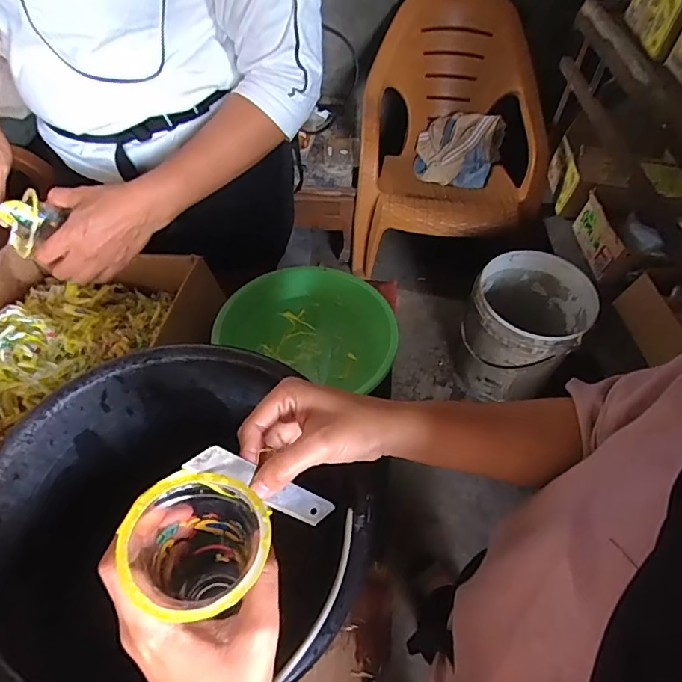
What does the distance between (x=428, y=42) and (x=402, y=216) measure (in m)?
0.686

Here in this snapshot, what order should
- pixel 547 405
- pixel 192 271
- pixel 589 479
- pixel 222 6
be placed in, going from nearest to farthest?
1. pixel 589 479
2. pixel 547 405
3. pixel 222 6
4. pixel 192 271

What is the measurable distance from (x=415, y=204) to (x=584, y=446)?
123.5cm

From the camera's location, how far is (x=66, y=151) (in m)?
0.628

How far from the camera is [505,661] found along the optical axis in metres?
0.278

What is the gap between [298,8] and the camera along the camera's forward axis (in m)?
0.503

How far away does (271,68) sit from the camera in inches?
20.88

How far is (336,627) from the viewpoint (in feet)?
1.011

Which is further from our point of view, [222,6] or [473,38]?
[473,38]

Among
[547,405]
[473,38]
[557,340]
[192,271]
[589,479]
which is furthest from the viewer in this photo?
[473,38]

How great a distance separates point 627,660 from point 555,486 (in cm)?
13.9

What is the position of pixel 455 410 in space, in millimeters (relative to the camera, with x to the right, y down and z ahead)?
(83, 49, 345)

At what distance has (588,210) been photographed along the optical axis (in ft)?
4.632

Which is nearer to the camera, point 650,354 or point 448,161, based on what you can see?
point 650,354

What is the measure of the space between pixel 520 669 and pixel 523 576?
0.156 ft

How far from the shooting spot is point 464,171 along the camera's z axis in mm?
1696

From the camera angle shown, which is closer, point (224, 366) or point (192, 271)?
point (224, 366)

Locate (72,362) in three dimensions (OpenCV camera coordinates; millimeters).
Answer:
(-334, 26, 614)

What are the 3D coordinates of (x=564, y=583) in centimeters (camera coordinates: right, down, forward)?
(11.9, 12.9, 25.4)

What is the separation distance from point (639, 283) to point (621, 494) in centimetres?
112.8

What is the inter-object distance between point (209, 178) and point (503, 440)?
425 millimetres

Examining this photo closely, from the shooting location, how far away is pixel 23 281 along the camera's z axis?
2.217ft

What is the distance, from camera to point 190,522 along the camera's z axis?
28.6 cm
